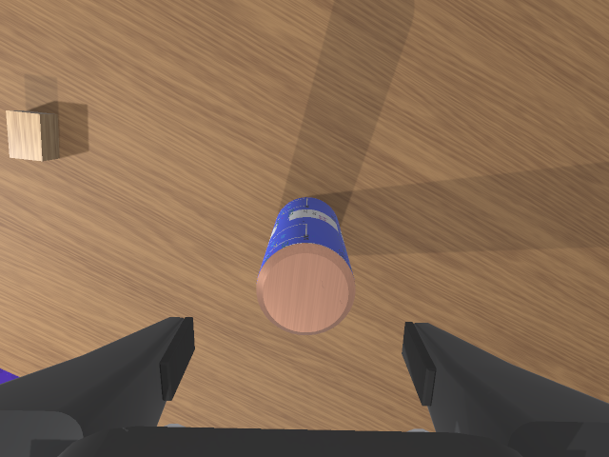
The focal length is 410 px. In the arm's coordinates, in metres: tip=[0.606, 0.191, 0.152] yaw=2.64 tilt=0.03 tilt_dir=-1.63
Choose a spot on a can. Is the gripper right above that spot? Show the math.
Can: pixel (305, 270)
Spot straight below the gripper: (305, 195)
Gap right in the image ≈ 0.002 m
Gap up in the image ≈ -0.015 m
Image right, in the arm's axes = (cos(yaw), sin(yaw)) = (cos(2.64), sin(2.64)) = (-0.877, 0.481)
Image up, in the arm's axes = (-sin(yaw), cos(yaw)) = (-0.481, -0.877)
Move = gap right × image right + gap up × image up = 0.002 × (-0.877, 0.481) + (-0.015) × (-0.481, -0.877) = (0.005, 0.014) m
New position = tip + move = (0.606, 0.191) + (0.005, 0.014) = (0.611, 0.205) m
Distance to move = √(0.005² + 0.014²) = 0.015 m
Lined up (within 0.02 m)? 0.015 < 0.02, so yes
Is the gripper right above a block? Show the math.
Block: pixel (32, 135)
Spot straight below the gripper: (305, 195)
Gap right in the image ≈ -0.204 m
Gap up in the image ≈ 0.043 m
Image right, in the arm's axes = (cos(yaw), sin(yaw)) = (cos(2.64), sin(2.64)) = (-0.877, 0.481)
Image up, in the arm's axes = (-sin(yaw), cos(yaw)) = (-0.481, -0.877)
Move = gap right × image right + gap up × image up = -0.204 × (-0.877, 0.481) + 0.043 × (-0.481, -0.877) = (0.158, -0.136) m
New position = tip + move = (0.606, 0.191) + (0.158, -0.136) = (0.764, 0.055) m
Distance to move = √(0.158² + (-0.136)²) = 0.208 m
Lined up (within 0.02 m)? 0.208 ≥ 0.02, so no
